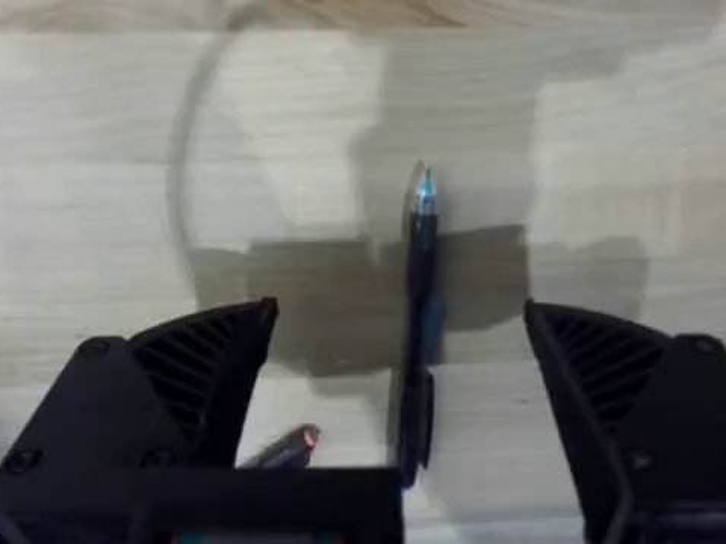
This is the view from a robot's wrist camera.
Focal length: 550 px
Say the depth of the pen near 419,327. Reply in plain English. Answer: From the look of it, the pen near 419,327 is 230 millimetres from the camera.
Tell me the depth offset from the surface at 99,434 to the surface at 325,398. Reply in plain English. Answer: Compared with the surface at 99,434, the surface at 325,398 is farther from the lens by 105 millimetres.
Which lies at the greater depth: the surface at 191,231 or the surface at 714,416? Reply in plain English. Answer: Comparing how far the surface at 191,231 and the surface at 714,416 are from the camera, the farther is the surface at 191,231.
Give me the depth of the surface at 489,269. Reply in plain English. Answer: The range from the camera to the surface at 489,269 is 228 millimetres.
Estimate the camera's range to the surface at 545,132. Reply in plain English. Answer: The distance from the camera to the surface at 545,132 comes out to 210 millimetres.
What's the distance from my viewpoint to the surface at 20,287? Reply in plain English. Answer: The distance between the lens and the surface at 20,287 is 227 millimetres.
